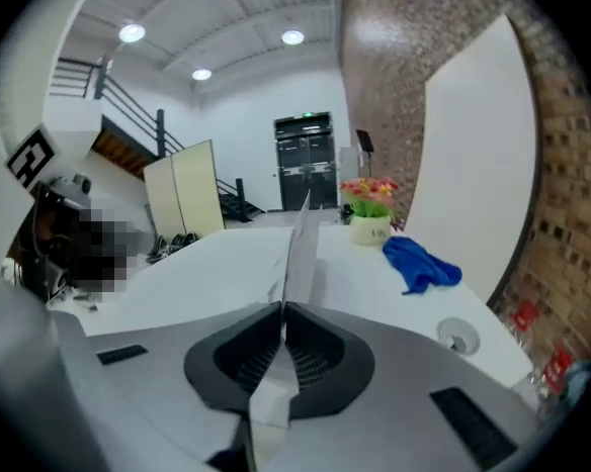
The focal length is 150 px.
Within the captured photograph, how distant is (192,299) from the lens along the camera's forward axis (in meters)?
0.247

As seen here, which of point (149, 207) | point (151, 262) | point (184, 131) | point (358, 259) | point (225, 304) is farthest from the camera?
point (184, 131)

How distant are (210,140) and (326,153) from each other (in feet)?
12.344

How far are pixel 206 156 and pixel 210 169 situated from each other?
22.2 cm

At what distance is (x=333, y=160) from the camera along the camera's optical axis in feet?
15.134

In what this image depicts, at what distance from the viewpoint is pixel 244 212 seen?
14.044 feet

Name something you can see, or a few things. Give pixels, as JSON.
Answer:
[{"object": "cover", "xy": [300, 245]}]

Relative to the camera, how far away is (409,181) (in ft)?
4.755

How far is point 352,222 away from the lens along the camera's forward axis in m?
0.433

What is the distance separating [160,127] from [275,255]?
4.299 metres

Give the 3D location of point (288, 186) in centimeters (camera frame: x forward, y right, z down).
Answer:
(514.2, -21.9, -173.4)

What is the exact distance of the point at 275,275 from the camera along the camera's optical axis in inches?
12.42

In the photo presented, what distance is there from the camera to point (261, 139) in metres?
4.589

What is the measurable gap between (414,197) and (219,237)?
4.485 feet

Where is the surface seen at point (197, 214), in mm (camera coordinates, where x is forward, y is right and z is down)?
(2286, -1663, -353)

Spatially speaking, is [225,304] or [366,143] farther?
[366,143]

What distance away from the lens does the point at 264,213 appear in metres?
5.389

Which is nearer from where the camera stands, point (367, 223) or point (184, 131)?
point (367, 223)
